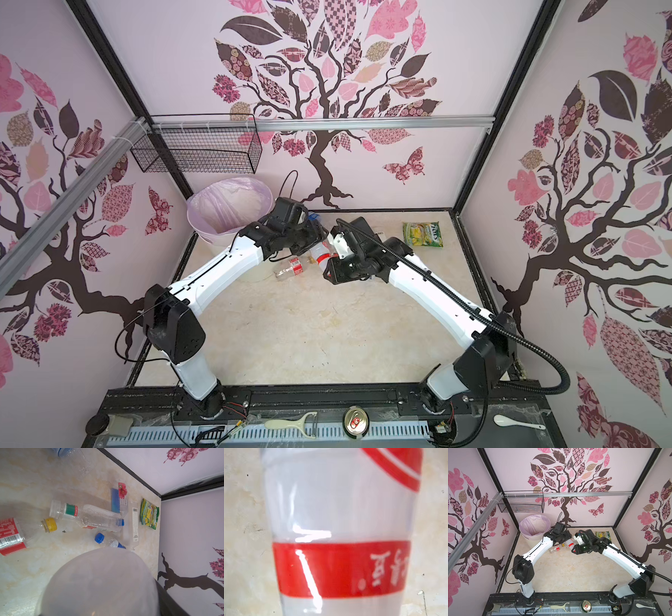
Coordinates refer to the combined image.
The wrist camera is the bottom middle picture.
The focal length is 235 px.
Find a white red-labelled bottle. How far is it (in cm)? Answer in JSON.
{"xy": [340, 566], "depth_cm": 5.9}
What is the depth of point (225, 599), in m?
0.449
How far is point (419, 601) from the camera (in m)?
0.296
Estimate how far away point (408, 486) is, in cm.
6.1
